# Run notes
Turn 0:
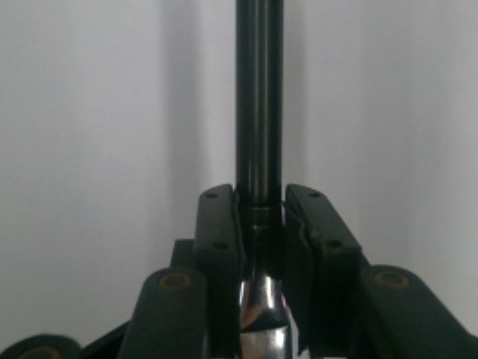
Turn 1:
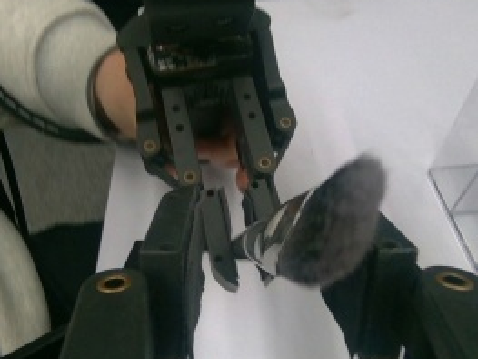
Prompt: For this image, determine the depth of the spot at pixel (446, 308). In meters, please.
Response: The depth is 0.06 metres.

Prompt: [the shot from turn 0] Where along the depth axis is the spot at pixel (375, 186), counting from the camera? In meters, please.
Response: 0.16 metres, roughly.

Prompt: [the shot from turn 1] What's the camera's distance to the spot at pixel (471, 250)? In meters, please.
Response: Estimated at 0.26 metres.

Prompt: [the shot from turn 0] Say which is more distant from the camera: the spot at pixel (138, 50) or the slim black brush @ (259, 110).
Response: The spot at pixel (138, 50).

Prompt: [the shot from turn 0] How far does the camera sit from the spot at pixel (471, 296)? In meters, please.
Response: It's 0.17 metres away.

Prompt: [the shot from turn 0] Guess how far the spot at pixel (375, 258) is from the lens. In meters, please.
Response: Around 0.16 metres.

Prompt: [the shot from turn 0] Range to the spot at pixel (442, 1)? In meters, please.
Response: It's roughly 0.15 metres from the lens.

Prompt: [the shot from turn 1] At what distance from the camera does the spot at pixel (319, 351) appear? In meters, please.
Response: Around 0.23 metres.

